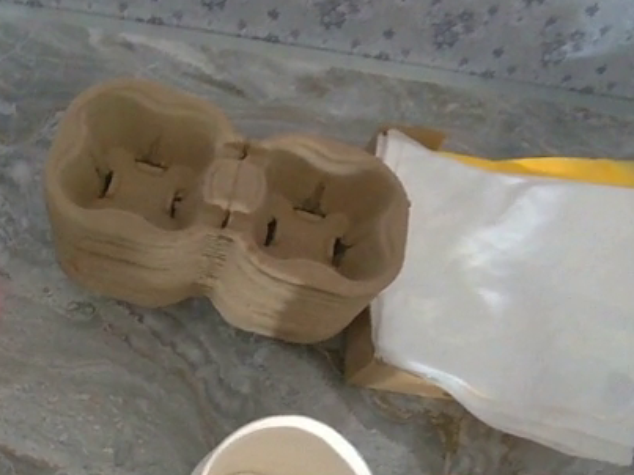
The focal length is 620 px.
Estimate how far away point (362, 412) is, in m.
0.461
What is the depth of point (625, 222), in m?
0.478
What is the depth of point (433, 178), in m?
0.504
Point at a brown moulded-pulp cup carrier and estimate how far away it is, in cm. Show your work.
Pixel: (172, 208)
Edges: (48, 162), (396, 274)
Apparent size = √((396 − 48)² + (274 − 162)²) = 366 px
True size ≈ 20.9 cm
Depth = focal length × true size ÷ apparent size = 620 × 20.9 ÷ 366 = 35.4 cm
